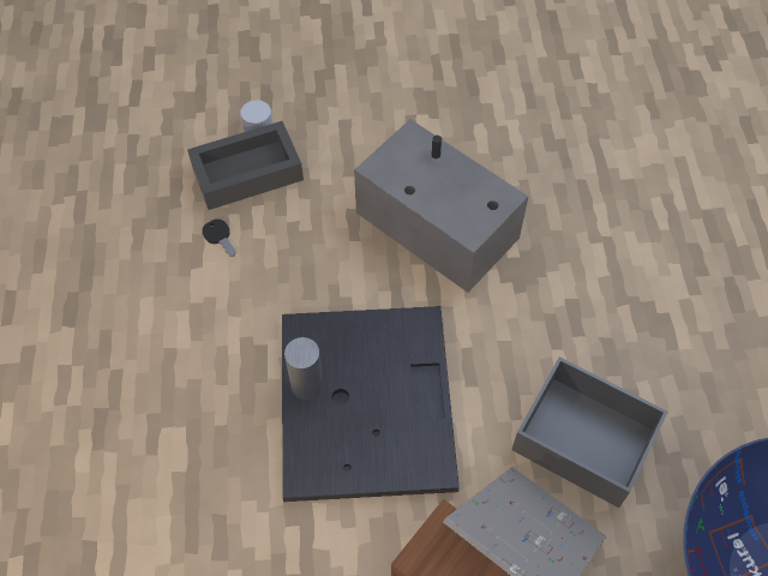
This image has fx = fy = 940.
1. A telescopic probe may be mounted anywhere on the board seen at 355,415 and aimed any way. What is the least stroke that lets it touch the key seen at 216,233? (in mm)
80
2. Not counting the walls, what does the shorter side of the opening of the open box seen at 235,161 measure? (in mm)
38
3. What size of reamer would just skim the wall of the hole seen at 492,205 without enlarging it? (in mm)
10
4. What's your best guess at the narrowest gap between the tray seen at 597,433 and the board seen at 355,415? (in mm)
46
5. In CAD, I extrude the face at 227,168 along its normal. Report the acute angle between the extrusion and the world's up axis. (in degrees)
0
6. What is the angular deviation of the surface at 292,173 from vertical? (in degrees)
1
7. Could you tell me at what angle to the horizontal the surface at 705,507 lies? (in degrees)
52
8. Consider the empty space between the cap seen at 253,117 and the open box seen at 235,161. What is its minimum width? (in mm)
8
